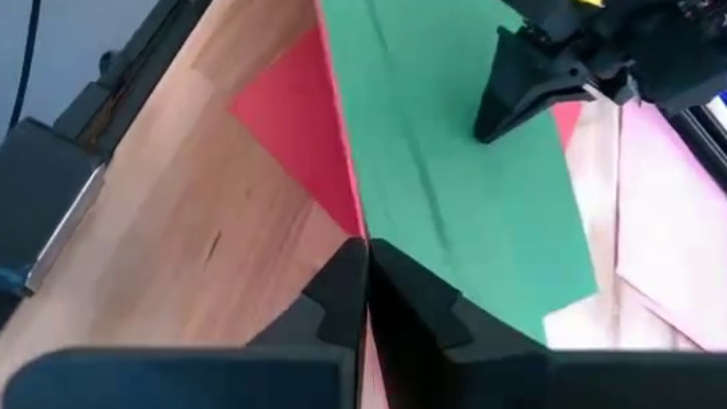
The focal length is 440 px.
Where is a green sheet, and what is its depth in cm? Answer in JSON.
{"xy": [469, 203], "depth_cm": 31.2}
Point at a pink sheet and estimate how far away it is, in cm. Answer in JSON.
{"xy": [676, 263], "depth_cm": 47.6}
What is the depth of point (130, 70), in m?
0.203
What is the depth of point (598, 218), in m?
0.407
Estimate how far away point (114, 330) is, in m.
0.173
